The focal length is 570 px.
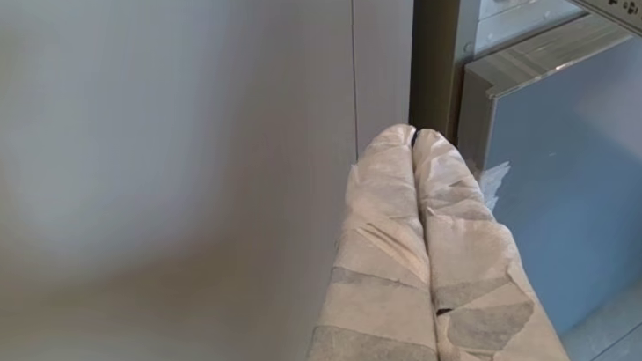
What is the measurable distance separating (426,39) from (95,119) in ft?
1.065

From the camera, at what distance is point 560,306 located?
104.6cm

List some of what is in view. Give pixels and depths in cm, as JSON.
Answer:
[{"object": "white cabinet panel", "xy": [62, 121], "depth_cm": 42.5}]

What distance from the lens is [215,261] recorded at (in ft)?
1.987

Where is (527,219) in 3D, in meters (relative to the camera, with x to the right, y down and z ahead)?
(0.266, 0.049, 0.730)

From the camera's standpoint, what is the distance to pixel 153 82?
1.444ft

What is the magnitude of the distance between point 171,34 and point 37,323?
0.299 m

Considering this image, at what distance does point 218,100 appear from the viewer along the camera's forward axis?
1.577 feet

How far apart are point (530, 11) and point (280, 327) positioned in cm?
48.1

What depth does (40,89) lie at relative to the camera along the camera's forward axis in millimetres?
402

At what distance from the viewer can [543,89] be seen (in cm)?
56.3

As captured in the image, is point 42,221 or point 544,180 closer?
point 42,221

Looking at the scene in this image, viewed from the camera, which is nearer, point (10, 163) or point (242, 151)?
point (10, 163)

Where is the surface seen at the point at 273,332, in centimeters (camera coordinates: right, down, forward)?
(-5.9, 19.2, 74.8)

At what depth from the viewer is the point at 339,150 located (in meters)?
0.595

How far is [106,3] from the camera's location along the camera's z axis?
1.267 ft

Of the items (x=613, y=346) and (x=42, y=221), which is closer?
(x=42, y=221)
